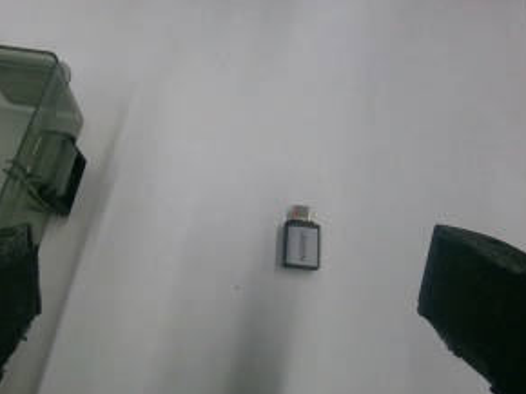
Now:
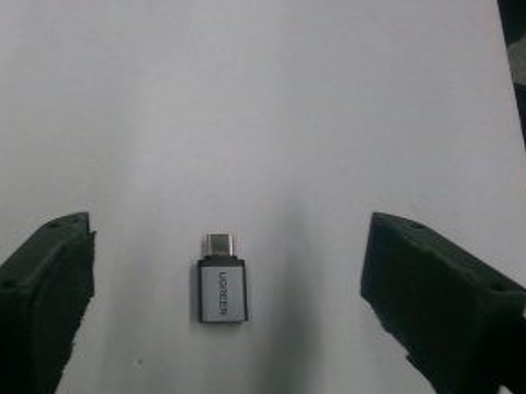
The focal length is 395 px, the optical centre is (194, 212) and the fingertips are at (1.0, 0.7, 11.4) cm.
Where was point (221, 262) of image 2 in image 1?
[302, 224]
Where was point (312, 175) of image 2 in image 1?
[375, 172]
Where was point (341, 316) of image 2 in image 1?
[389, 276]
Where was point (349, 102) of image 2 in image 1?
[409, 123]
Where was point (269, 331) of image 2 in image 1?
[333, 279]
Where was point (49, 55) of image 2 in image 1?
[185, 70]
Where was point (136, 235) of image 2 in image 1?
[240, 200]
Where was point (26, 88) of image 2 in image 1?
[167, 92]
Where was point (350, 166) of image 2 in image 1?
[405, 169]
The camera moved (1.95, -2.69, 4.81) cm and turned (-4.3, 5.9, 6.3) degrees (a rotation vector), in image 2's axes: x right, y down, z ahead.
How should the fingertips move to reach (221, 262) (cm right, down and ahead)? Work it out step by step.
In image 1: (302, 224)
Lens distortion: small
Without the rotation = (302, 224) rotated by (4.3, -5.9, -6.3) degrees = (259, 185)
Shift in y = 185 - 262 = -77 px
Pixels from centre = 185 - 212 = -27 px
Depth = (focal length * move down - pixels from centre * move ahead) / shift = (395 * (-2.69) - (-27) * 4.81) / (-77) = (-1062.55 - (-129.87)) / (-77) = -932.68 / (-77) = 12.1 cm
Right of the camera = (x - centre x) * depth / focal length = (221 - 194) * 12.1 / 395 = 0.8 cm
Down from the camera = (y - centre y) * depth / focal length = (262 - 212) * 12.1 / 395 = 1.5 cm
From the fingertips = (right, down, depth) - fingertips = (0.8, 1.5, 12.1) - (1.0, 0.7, 11.4) = (-0.2, 0.8, 0.7) cm
Would the fingertips close on that exact spot? yes
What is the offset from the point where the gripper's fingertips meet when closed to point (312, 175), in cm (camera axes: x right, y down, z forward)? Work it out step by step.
In image 1: (375, 172)
Lens distortion: small
Without the rotation = (375, 172) rotated by (4.3, -5.9, -6.3) degrees = (323, 127)
Shift in y = 127 - 175 = -48 px
Pixels from centre = 127 - 212 = -85 px
Depth = (focal length * move down - pixels from centre * move ahead) / shift = (395 * (-2.69) - (-85) * 4.81) / (-48) = (-1062.55 - (-408.85)) / (-48) = -653.7 / (-48) = 13.6 cm
Right of the camera = (x - centre x) * depth / focal length = (312 - 194) * 13.6 / 395 = 4.1 cm
Down from the camera = (y - centre y) * depth / focal length = (175 - 212) * 13.6 / 395 = -1.3 cm
From the fingertips = (right, down, depth) - fingertips = (4.1, -1.3, 13.6) - (1.0, 0.7, 11.4) = (3.1, -2.0, 2.2) cm
Would the fingertips close on that exact spot? no
